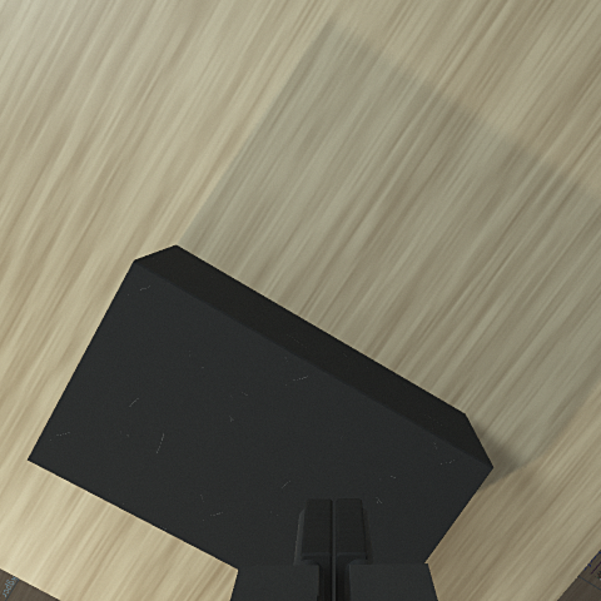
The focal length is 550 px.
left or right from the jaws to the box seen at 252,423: Left.
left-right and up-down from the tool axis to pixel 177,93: Left 3 in; up 6 in.
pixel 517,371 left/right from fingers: Right 4 in.
